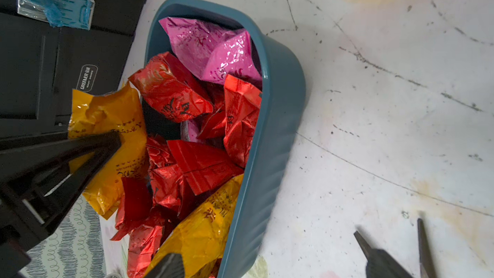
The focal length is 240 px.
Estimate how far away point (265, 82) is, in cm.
14.5
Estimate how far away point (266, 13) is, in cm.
22.1
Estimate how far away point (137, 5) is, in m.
0.366
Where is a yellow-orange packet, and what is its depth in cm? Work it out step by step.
Location: (197, 238)
Endpoints: (179, 224), (224, 249)
Size in the image = √((224 - 179)² + (249 - 224)²) = 51 px
Physical size ≈ 3.8 cm
Distance = focal length × physical size / size in the image = 240 × 3.8 / 51 = 17.9 cm
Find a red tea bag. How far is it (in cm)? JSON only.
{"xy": [165, 82], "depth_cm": 19.8}
